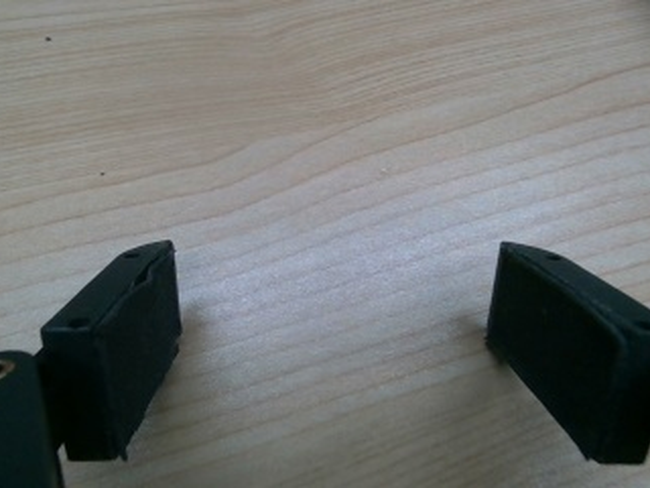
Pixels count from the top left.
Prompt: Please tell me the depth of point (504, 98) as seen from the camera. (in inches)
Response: Approximately 5.7 inches.

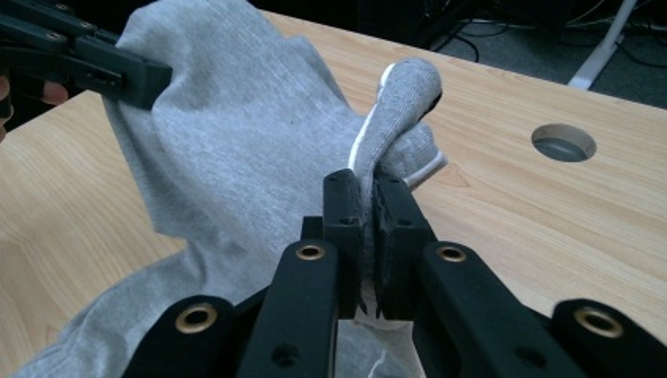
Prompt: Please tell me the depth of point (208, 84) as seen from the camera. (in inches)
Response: Approximately 6.6 inches.

